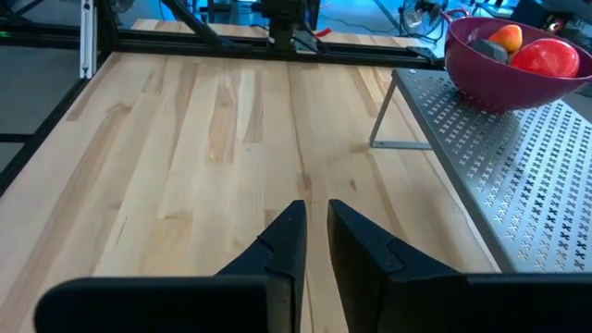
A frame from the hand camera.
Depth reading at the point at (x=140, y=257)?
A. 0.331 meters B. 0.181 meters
A.
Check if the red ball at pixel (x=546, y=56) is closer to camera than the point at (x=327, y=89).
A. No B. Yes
B.
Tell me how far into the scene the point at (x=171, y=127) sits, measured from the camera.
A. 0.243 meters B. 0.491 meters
B.
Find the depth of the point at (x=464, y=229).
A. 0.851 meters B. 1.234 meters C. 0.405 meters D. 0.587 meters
C.
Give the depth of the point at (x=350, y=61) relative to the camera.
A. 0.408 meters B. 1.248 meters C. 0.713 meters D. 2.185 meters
C.
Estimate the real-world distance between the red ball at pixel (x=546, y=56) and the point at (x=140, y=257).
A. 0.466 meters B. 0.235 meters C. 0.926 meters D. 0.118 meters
A.
